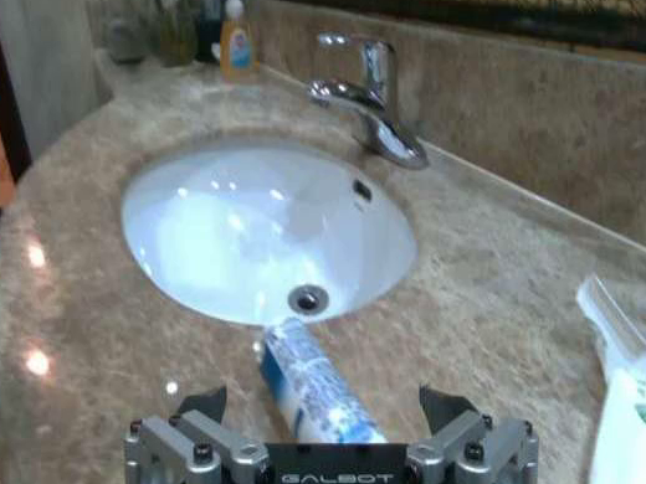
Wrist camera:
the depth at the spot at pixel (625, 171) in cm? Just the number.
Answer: 41.7
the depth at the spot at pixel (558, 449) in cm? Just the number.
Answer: 24.3
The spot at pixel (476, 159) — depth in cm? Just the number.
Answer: 56.4
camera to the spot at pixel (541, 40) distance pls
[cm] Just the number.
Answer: 47.1
